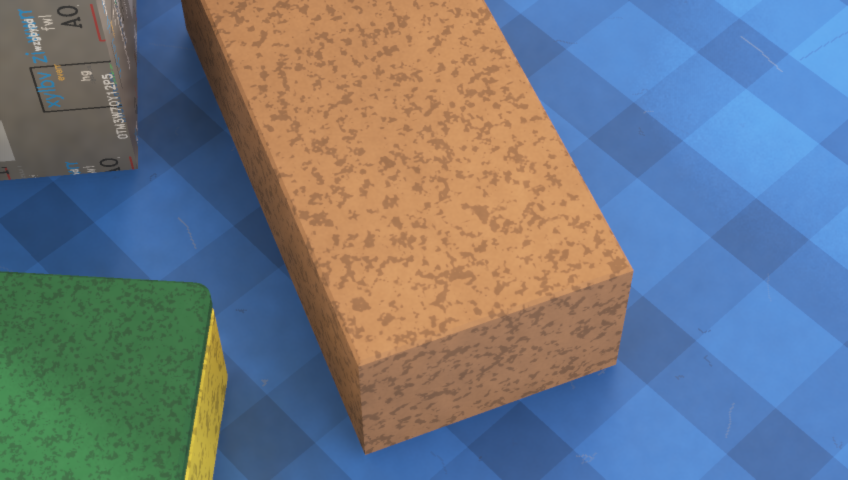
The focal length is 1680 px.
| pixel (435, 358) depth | 345 mm |
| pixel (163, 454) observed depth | 328 mm |
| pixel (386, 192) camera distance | 357 mm |
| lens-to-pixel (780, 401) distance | 376 mm |
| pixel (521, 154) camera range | 362 mm |
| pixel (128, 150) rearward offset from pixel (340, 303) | 62 mm |
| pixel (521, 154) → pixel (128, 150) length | 101 mm |
